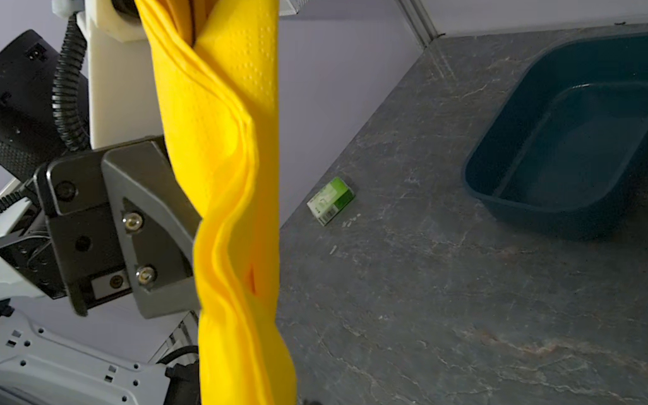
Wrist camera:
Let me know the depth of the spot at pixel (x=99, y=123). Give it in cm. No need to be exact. 17 cm
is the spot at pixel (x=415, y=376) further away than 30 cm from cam Yep
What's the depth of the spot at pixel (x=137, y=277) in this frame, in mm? 164 mm
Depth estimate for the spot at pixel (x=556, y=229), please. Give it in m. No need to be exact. 0.47 m
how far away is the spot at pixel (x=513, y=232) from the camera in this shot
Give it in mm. 534 mm
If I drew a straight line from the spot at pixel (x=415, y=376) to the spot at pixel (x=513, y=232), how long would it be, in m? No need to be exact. 0.20 m
